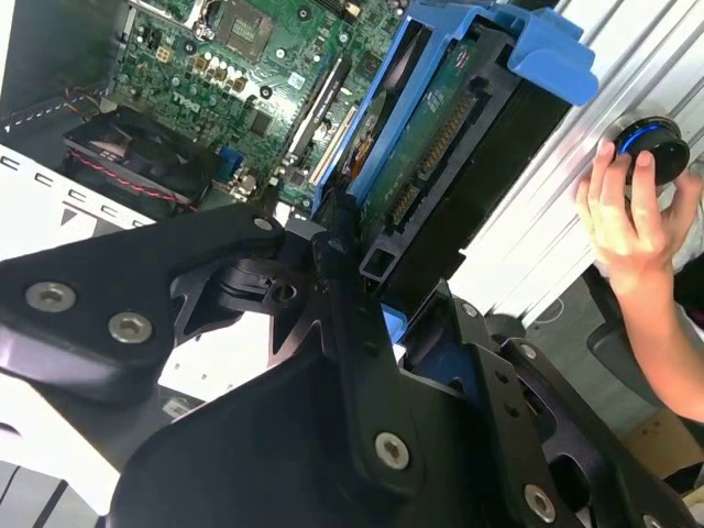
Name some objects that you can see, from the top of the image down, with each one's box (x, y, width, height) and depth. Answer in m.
green computer motherboard: [111, 0, 292, 208], 0.397 m
black cooling fan: [64, 107, 156, 110], 0.320 m
cardboard box: [624, 409, 80, 70], 1.850 m

